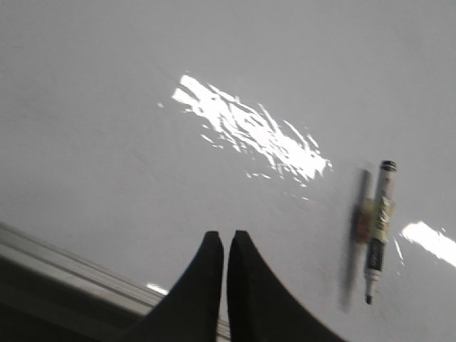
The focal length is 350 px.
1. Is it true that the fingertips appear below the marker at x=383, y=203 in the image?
Yes.
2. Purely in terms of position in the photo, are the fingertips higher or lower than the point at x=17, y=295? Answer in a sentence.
The fingertips are higher in the photo.
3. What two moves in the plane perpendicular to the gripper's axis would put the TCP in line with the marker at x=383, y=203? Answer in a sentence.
You'd move 0.147 m right and 0.083 m down.
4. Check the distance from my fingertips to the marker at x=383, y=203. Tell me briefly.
About 0.256 m.
